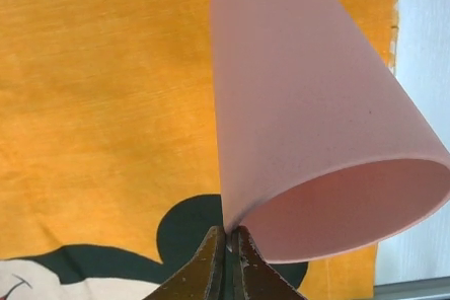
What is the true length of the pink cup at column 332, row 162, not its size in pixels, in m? 0.135 m
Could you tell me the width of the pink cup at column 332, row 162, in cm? 7.4 cm
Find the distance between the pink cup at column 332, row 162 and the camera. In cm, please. 11.4 cm
